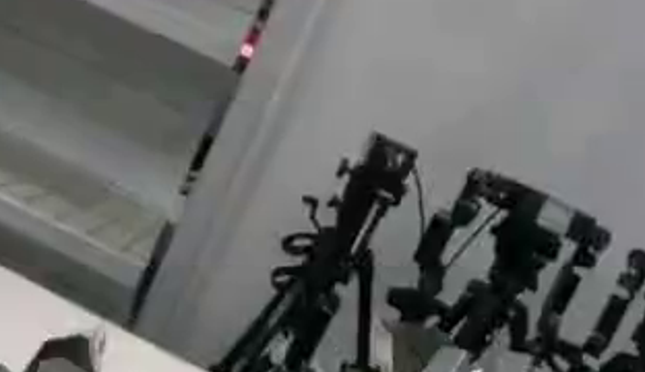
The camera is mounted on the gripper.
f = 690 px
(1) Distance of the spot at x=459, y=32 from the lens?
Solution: Around 1.51 m
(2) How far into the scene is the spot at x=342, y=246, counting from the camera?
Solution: Around 1.12 m
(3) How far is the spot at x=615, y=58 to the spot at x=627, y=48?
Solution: Around 0.03 m
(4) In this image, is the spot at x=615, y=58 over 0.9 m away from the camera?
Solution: Yes
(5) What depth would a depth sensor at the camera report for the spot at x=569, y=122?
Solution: Around 1.55 m
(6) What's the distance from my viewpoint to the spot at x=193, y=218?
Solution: Around 1.35 m
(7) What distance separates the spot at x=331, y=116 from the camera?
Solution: Around 1.50 m
